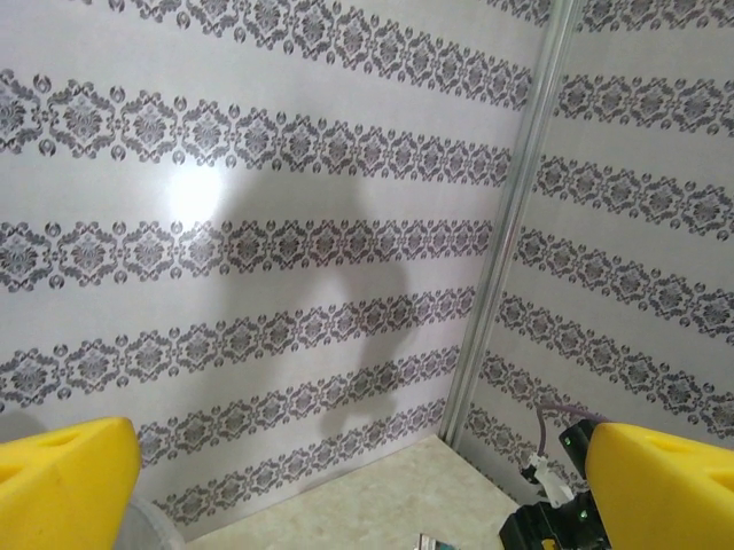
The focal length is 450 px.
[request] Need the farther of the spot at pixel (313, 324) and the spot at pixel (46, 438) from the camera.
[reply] The spot at pixel (313, 324)
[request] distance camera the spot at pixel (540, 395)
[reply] 86.2 cm
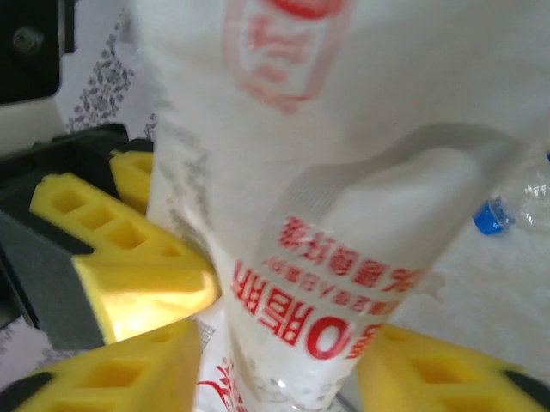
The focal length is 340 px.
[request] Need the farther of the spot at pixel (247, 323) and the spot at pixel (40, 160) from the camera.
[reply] The spot at pixel (40, 160)
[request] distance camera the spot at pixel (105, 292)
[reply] 9.3 cm
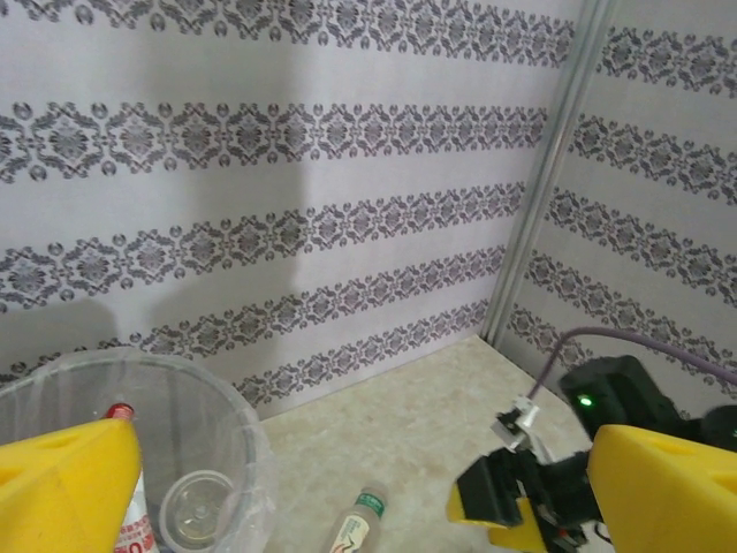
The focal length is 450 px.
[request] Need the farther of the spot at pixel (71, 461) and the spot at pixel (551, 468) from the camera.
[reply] The spot at pixel (551, 468)
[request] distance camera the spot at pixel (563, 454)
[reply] 77.6 cm
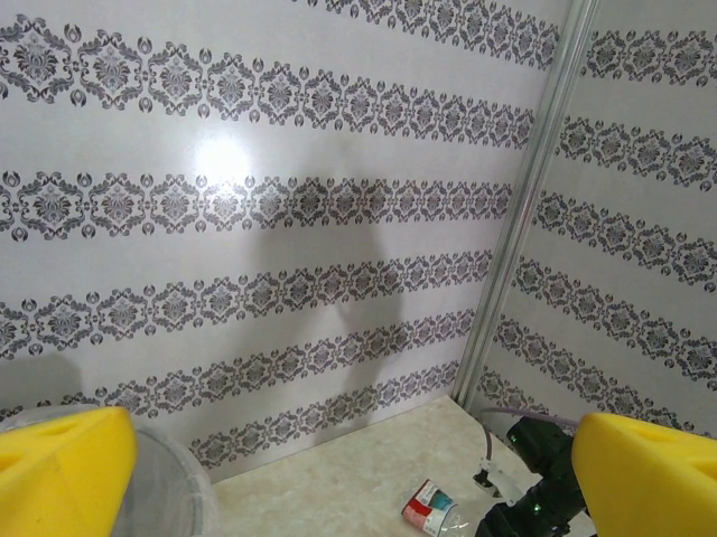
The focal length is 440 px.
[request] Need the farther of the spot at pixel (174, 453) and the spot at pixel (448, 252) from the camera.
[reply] The spot at pixel (448, 252)
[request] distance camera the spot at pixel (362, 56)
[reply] 56.3 cm
